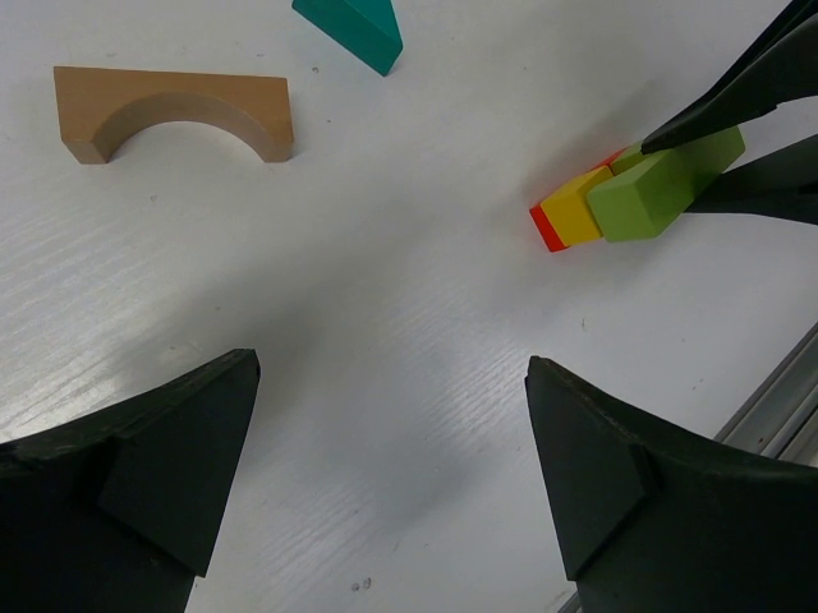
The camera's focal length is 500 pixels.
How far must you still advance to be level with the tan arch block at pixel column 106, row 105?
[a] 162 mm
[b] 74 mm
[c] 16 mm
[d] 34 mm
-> b
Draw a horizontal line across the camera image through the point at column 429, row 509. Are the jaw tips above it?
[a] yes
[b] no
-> a
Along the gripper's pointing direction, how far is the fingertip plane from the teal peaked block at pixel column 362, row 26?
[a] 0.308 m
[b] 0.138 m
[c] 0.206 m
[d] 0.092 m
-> b
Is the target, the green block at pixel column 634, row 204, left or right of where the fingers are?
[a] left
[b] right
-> b
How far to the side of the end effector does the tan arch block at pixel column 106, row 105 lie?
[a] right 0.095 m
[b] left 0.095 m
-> b
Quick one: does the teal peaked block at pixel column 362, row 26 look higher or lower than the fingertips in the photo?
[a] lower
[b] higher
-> b
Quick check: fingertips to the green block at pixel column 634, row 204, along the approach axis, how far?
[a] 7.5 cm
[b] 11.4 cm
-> a
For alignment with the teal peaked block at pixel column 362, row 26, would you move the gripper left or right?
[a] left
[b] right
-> a
